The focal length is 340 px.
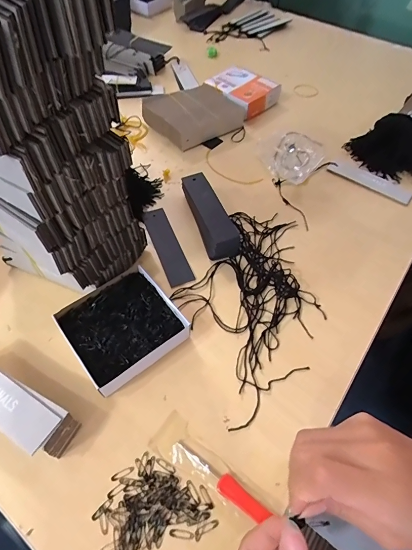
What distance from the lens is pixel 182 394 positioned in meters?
0.326

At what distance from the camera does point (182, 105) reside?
549 millimetres

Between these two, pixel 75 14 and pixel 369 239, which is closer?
pixel 75 14

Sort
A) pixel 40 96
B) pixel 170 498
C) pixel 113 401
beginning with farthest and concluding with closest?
pixel 113 401 → pixel 170 498 → pixel 40 96

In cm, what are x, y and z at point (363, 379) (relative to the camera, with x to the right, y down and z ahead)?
(47.5, 31.6, 102.0)

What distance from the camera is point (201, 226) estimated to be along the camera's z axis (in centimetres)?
44.1

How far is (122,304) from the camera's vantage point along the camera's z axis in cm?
35.5

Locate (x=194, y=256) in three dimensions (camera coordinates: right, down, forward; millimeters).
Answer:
(-15, -24, 422)

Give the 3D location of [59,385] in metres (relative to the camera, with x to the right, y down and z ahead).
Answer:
(-0.142, 0.107, 0.326)

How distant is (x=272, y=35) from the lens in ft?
3.129

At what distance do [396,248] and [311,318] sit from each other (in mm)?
161

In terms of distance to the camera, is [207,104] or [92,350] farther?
[207,104]

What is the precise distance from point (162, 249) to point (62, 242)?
0.149m

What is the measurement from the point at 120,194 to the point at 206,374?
0.638ft

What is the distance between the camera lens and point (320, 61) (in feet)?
3.015

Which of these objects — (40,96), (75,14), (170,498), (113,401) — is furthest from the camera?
(113,401)

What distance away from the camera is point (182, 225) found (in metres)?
0.451

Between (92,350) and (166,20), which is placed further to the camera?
(166,20)

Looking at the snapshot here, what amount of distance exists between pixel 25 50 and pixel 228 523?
34.3cm

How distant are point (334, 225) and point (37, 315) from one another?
0.388 m

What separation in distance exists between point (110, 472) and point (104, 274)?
189 millimetres

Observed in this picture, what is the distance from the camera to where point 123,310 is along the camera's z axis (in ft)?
1.151

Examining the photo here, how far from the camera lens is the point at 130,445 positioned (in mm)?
298
